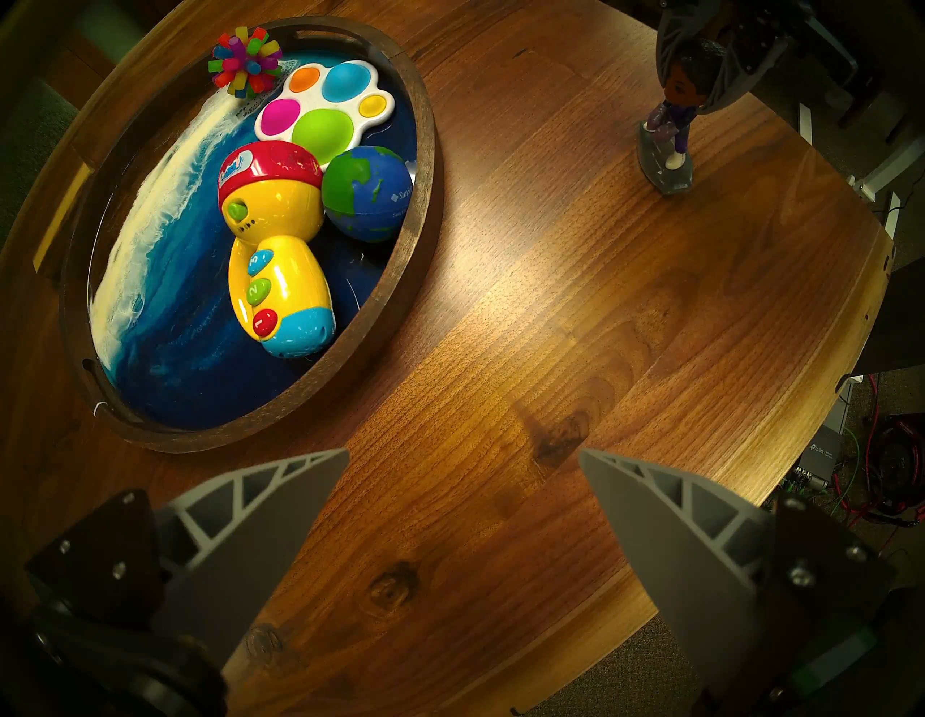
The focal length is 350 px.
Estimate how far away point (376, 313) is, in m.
0.229
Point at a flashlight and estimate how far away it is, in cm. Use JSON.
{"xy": [272, 241], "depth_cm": 22.3}
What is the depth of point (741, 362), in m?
0.237
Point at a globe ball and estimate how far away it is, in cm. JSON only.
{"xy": [369, 192], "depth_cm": 21.2}
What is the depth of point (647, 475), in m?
0.082
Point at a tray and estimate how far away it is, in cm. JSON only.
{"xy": [420, 150], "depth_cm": 23.7}
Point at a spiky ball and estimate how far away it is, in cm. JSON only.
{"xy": [245, 62], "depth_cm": 26.3}
